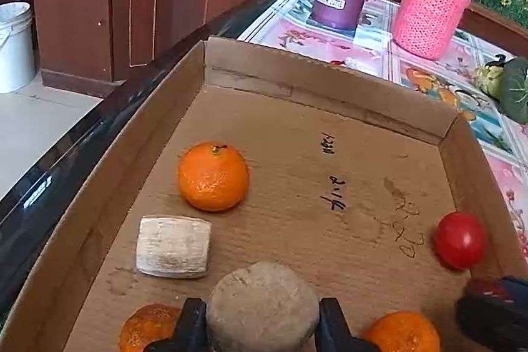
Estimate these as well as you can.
1. Give your best guess for how wide the pale cut chunk at column 173, row 246 is. Use a full sentence.
The pale cut chunk at column 173, row 246 is approximately 0.030m in width.
2. Of the two, the red tomato at column 460, row 240 and the round tan fruit at column 263, row 315, which one is farther back? Use a full sentence.
In terms of distance to the camera, between the red tomato at column 460, row 240 and the round tan fruit at column 263, row 315 the larger belongs to the red tomato.
3. distance from camera to the cardboard tray at column 326, row 100? Use a full sentence.
The distance between the lens and the cardboard tray at column 326, row 100 is 0.278m.
